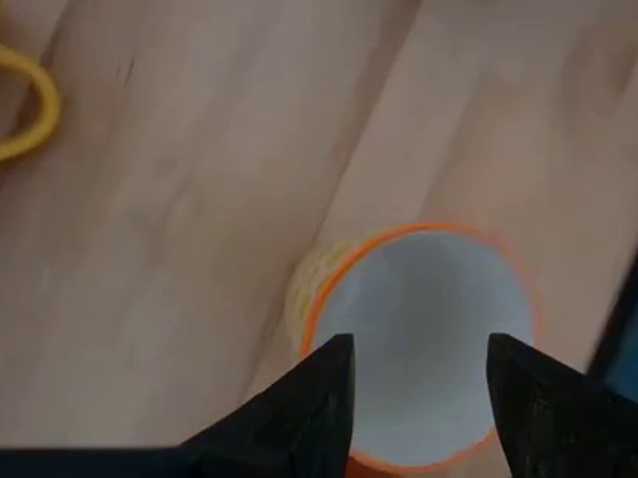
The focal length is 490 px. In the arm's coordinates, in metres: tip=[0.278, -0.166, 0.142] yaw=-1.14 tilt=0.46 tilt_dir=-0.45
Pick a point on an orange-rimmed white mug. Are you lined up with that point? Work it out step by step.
Orange-rimmed white mug: at (420, 289)
Spot straight below the gripper: (363, 326)
Gap right in the picture: about 0.019 m
Gap up in the picture: about 0.011 m
Picture right, in the arm's axes = (cos(yaw), sin(yaw)) = (cos(-1.14), sin(-1.14)) = (0.418, -0.909)
Picture up, in the arm's axes = (-sin(yaw), cos(yaw)) = (0.909, 0.418)
Move = gap right * picture right + gap up * picture up = 0.019 * (0.418, -0.909) + 0.011 * (0.909, 0.418) = (0.018, -0.013) m
Target = tip + move = (0.278, -0.166) + (0.018, -0.013) = (0.296, -0.179) m
Distance to move = sqrt(0.018^2 + (-0.013)^2) = 0.022 m
Lined up (within 0.02 m)? 0.022 >= 0.02, so no
